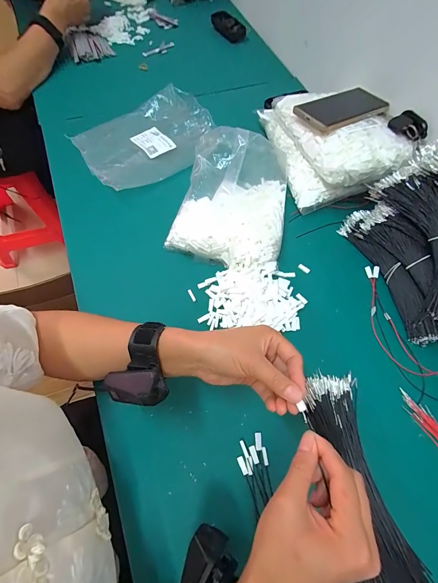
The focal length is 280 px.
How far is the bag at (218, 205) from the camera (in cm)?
45.9
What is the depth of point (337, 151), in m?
0.47
